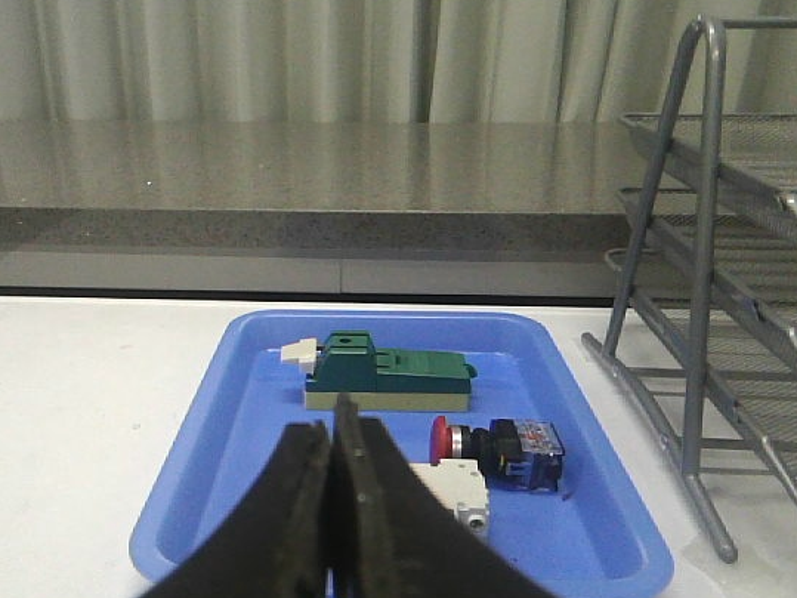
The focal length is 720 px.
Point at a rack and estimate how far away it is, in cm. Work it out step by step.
Location: (709, 267)
Edge pixels: (692, 22), (692, 501)
Size in the image = 501 - 22 = 479 px
True size: about 27.3 cm
Depth = focal length * true size / size in the image = 720 * 27.3 / 479 = 41.0 cm
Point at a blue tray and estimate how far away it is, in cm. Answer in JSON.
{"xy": [587, 541], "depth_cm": 39.3}
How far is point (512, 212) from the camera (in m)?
0.690
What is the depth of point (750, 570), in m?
0.380
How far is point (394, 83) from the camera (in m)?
1.161
